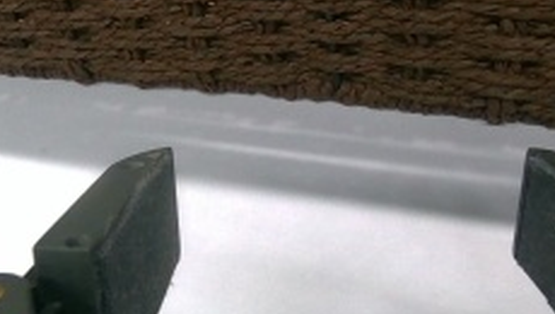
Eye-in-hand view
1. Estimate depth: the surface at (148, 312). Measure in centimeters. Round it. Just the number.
9
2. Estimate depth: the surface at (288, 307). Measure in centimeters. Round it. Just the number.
13
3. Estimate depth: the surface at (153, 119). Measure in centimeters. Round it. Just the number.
19
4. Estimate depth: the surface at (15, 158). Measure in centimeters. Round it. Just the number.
19
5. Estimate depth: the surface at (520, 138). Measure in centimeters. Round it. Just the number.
15
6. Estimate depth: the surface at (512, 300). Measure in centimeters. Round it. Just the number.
12
